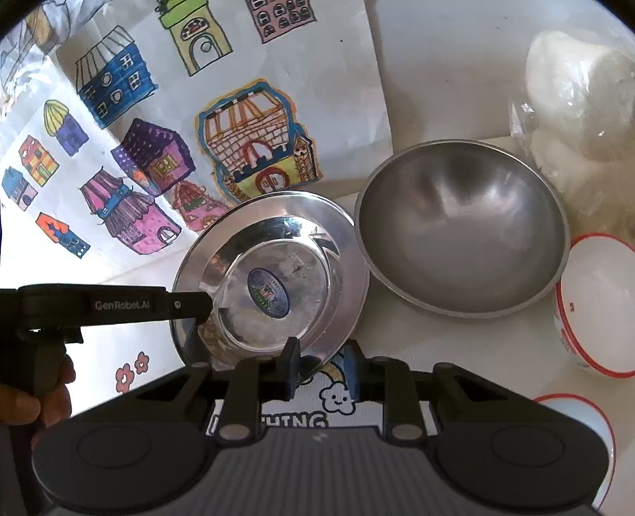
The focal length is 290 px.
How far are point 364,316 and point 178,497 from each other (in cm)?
15.9

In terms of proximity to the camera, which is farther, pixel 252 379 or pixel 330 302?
pixel 330 302

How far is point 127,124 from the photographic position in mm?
155

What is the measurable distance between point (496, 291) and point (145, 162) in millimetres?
254

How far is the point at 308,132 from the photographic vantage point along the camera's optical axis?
0.192 meters

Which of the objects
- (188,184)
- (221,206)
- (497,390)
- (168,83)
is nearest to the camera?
(497,390)

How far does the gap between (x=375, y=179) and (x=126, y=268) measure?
29.4 cm

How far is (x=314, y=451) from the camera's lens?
0.165ft

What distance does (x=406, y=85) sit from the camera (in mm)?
165

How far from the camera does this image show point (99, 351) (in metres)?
0.252

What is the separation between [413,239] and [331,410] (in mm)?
113

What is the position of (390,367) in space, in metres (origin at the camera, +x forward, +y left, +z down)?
(0.091, -0.023, 0.029)

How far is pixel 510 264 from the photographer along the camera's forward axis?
14.0 cm

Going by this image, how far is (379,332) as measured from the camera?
0.178 metres

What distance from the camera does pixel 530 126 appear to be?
0.412 ft

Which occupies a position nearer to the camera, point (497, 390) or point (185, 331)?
point (497, 390)

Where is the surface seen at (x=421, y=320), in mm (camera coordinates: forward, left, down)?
(173, -62, 27)
